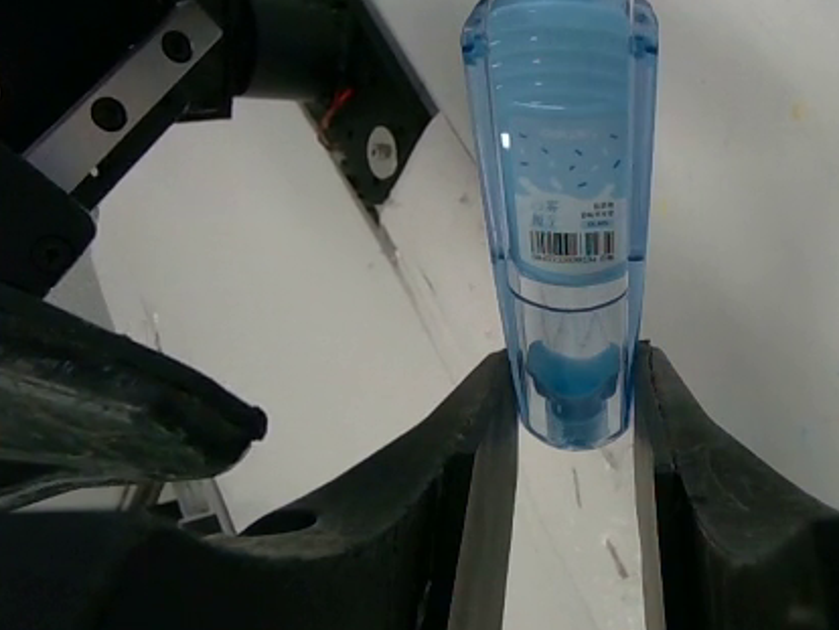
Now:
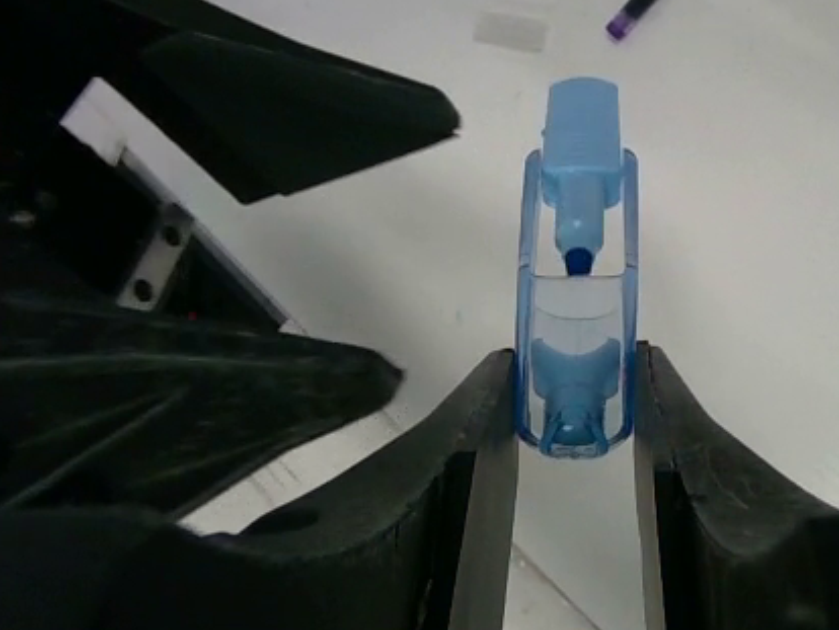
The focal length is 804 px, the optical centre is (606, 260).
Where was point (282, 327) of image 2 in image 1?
[432, 121]
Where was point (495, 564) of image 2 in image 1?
on the gripper
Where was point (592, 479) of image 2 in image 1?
[744, 383]
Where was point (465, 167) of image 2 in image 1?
out of view
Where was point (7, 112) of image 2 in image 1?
moved
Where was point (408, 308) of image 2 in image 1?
hidden
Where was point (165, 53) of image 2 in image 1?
moved
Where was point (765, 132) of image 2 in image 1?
out of view
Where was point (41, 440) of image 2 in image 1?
out of view
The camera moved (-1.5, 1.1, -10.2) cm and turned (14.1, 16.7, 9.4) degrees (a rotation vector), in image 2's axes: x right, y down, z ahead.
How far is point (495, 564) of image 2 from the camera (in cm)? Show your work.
Same point in image 1: it moves with the camera, so can't triangulate
Depth ≈ 11.0 cm
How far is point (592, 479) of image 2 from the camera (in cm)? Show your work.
Same point in image 1: (744, 383)
Lens distortion: small
Corrected for the turn = (744, 383) rotated by (-14.1, -16.7, -9.4) degrees = (545, 589)
Disparity in y = 589 - 479 = 110 px
Pixels from centre = 589 - 260 = 329 px
Depth = (focal length · move down - pixels from centre · move ahead) / disparity = (804 · 1.1 - 329 · (-10.2)) / 110 = (884.4 - (-3355.8)) / 110 = 4240.2 / 110 = 38.5 cm
